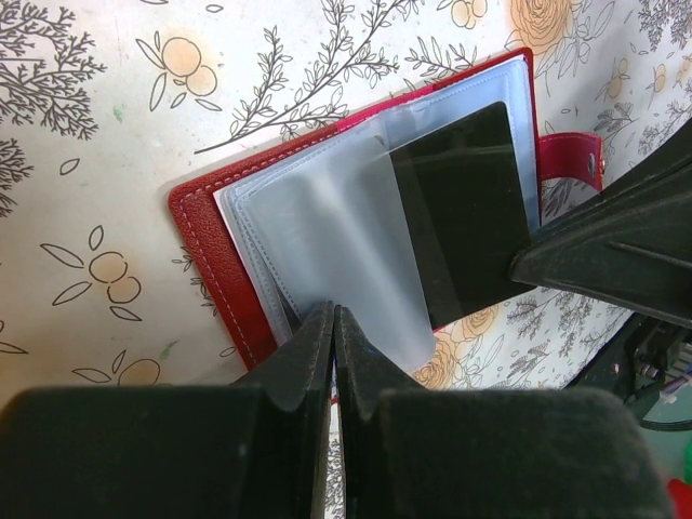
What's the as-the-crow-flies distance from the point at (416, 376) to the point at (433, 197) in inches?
3.6

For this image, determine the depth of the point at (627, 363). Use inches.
13.1

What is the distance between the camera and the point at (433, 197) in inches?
6.0

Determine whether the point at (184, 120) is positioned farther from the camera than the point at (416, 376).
no

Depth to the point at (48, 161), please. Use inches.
4.1

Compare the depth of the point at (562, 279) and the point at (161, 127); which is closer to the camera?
point at (161, 127)

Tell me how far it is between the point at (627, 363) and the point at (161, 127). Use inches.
14.7

